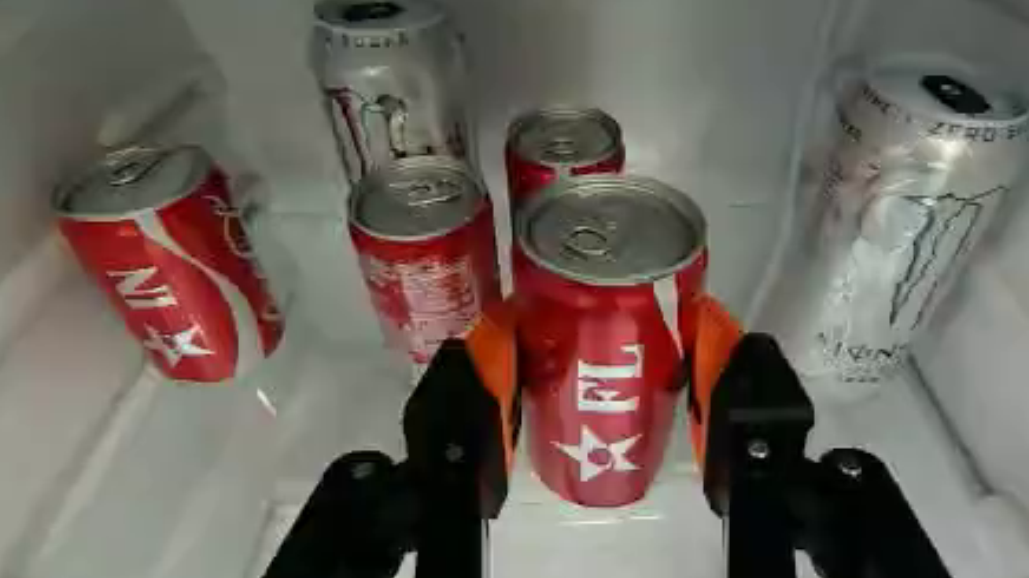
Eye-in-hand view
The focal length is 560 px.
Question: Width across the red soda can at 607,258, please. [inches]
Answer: Roughly 1.7 in.

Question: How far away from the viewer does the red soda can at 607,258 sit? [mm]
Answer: Roughly 137 mm.

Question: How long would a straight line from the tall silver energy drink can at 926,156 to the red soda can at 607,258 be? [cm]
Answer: Roughly 12.1 cm.

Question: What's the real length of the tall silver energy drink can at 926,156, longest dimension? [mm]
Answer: Roughly 151 mm.

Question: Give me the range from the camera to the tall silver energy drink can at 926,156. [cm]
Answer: Roughly 18.7 cm.

